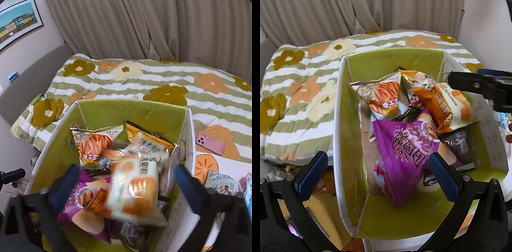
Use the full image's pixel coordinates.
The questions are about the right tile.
Question: So how far is the spot at (439,30) from the spot at (480,133) (meters)? Return JSON.
Answer: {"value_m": 1.354}

Question: Can you tell how far the spot at (447,170) is from the camera (meters)? Return JSON.
Answer: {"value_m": 0.083}

Question: Depth-wise, which is further back, the spot at (326,98) or the spot at (439,30)? Return JSON.
Answer: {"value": "spot at (439,30)"}

Question: Work out how far the spot at (480,133) is from the camera's viewpoint. (Unit: meters) Return JSON.
Answer: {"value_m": 0.187}

Question: In the actual world, the spot at (400,79) is how far from the spot at (447,170) (meters)? Return JSON.
Answer: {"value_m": 0.202}

Question: What's the camera's distance to the spot at (417,87) (meters)? Return JSON.
Answer: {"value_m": 0.221}

Question: How long would a straight line from the spot at (326,98) to the spot at (417,87) be (meters)? Return JSON.
Answer: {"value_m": 0.505}

